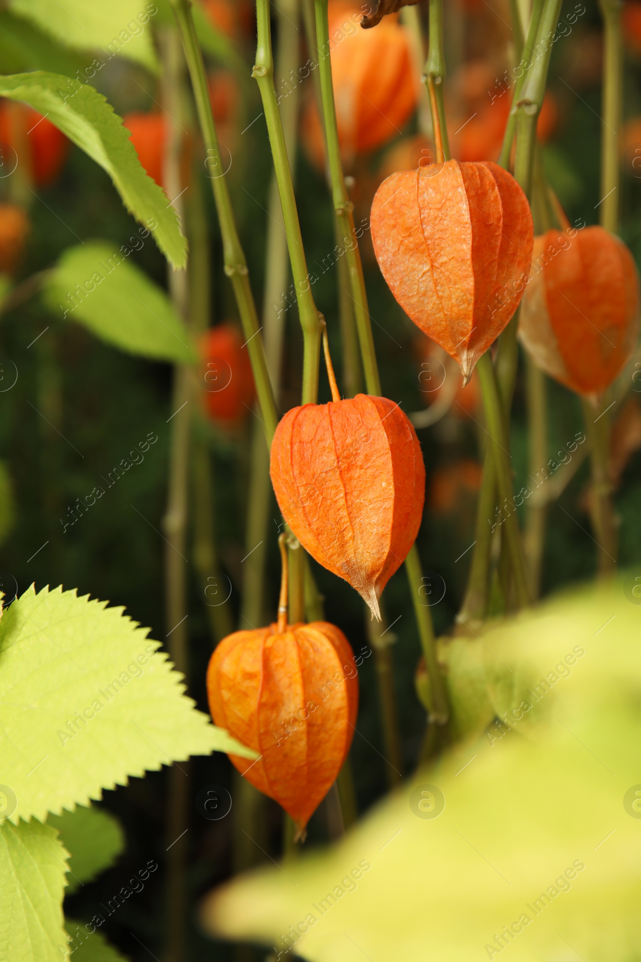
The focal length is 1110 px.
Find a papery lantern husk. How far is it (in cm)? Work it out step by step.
Position in the image: (351, 487)
Endpoints: (331, 402), (379, 616)
Apparent size = √((379 − 331)² + (616 − 402)²) = 219 px
Physical size ≈ 5.3 cm
Depth = focal length × physical size ÷ apparent size = 1110 × 5.3 ÷ 219 = 26.9 cm
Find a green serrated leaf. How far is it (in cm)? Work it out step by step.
Position in the image: (117, 302)
Endpoints: (58, 262), (196, 358)
Apparent size = √((196 − 58)² + (358 − 262)²) = 168 px
Physical size ≈ 6.6 cm
Depth = focal length × physical size ÷ apparent size = 1110 × 6.6 ÷ 168 = 43.6 cm
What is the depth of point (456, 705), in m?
0.324
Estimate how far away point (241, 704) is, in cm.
28.5
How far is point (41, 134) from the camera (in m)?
0.643
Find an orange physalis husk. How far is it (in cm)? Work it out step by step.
Position in the image: (287, 707)
Endpoints: (283, 578), (303, 836)
Apparent size = √((303 − 283)² + (836 − 578)²) = 259 px
Physical size ≈ 6.7 cm
Depth = focal length × physical size ÷ apparent size = 1110 × 6.7 ÷ 259 = 28.7 cm
